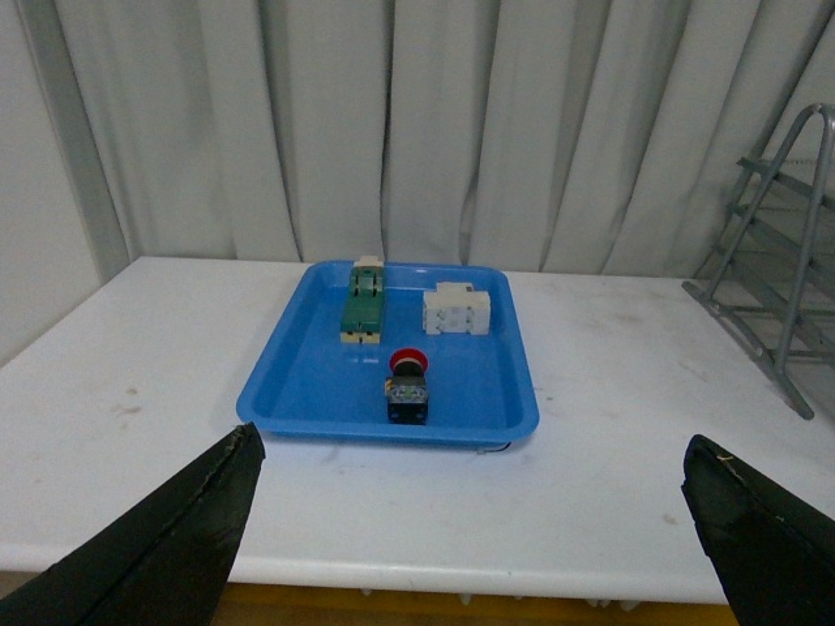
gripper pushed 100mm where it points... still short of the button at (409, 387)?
yes
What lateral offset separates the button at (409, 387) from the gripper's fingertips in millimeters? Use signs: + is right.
-16
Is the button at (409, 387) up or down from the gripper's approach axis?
down
